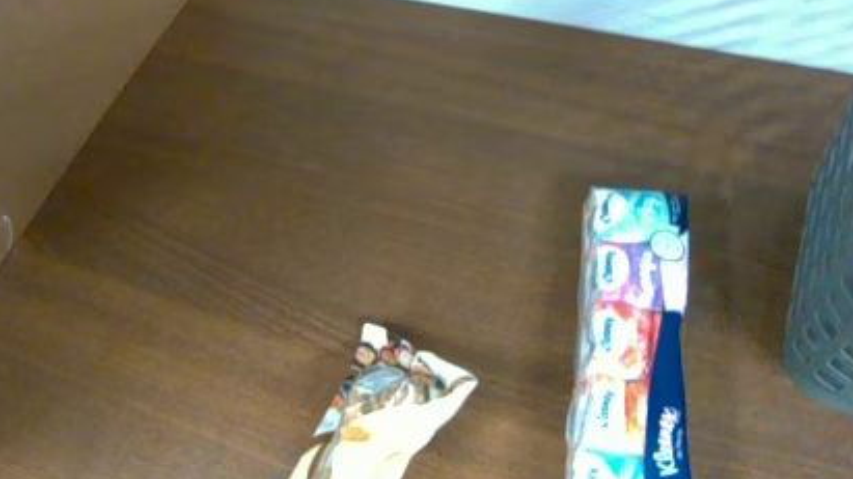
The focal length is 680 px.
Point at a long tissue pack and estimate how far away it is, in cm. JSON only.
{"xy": [629, 463], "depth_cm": 43.4}
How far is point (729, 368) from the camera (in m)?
0.510
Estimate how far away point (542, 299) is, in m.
0.559
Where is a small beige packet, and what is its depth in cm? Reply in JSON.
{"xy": [403, 392], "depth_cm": 48.0}
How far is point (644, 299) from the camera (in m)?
0.481
